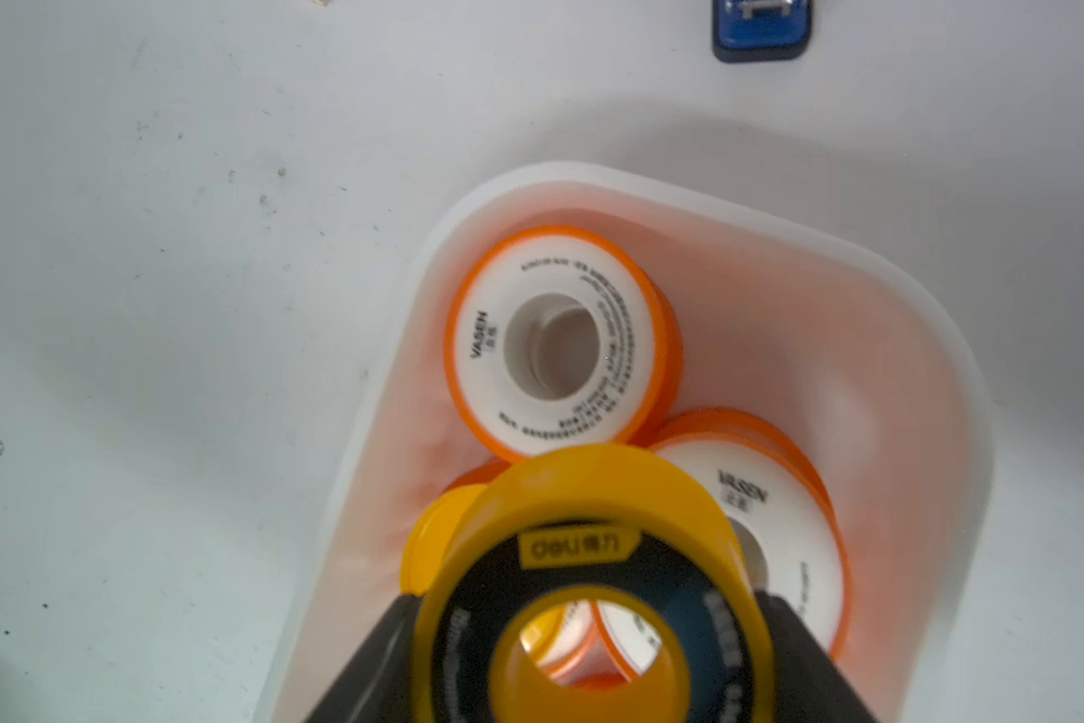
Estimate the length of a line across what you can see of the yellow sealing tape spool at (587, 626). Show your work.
Real size ≈ 4.8 cm
Edges: (416, 626), (765, 626)
Size in pixels = 765 − 416 = 349 px
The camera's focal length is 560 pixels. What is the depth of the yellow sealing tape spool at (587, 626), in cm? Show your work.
Distance = focal length × real size / size in pixels = 560 × 4.8 / 349 = 7.7 cm
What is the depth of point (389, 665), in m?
0.076
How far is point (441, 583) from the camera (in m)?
0.080
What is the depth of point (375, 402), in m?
0.172
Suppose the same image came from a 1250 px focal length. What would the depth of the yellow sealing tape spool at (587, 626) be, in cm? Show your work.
Distance = focal length × real size / size in pixels = 1250 × 4.8 / 349 = 17.2 cm
